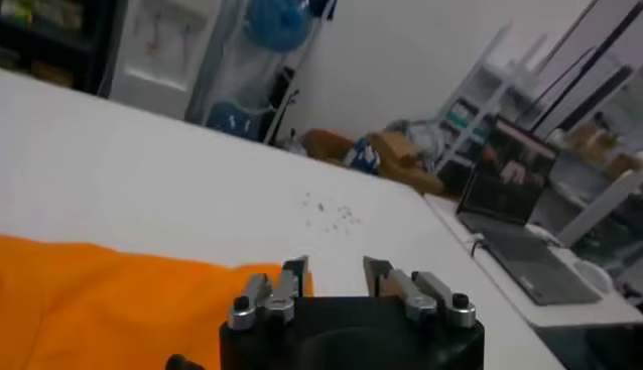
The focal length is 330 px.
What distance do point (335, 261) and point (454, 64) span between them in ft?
7.496

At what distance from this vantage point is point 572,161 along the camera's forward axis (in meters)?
2.311

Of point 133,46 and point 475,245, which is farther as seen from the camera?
point 133,46

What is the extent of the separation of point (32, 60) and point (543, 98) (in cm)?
301.3

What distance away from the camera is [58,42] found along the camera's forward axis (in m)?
1.246

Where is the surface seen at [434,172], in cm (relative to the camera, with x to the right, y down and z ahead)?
(84.6, -8.9, 248.2)

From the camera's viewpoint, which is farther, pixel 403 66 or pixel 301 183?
pixel 403 66

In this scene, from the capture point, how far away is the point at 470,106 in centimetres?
240.9

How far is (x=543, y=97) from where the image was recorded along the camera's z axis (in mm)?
2401

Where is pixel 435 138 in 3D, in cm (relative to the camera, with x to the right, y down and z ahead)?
(81.3, -32.8, 236.8)

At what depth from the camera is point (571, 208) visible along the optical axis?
2.239 metres

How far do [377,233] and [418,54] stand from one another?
1.950 metres

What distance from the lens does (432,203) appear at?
788mm

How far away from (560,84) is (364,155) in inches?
61.38

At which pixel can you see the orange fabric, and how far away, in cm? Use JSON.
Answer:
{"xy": [100, 300], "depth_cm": 24.2}

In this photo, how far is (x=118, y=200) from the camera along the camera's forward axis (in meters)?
0.337

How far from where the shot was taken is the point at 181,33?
1.319 meters

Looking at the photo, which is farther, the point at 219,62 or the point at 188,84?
the point at 219,62
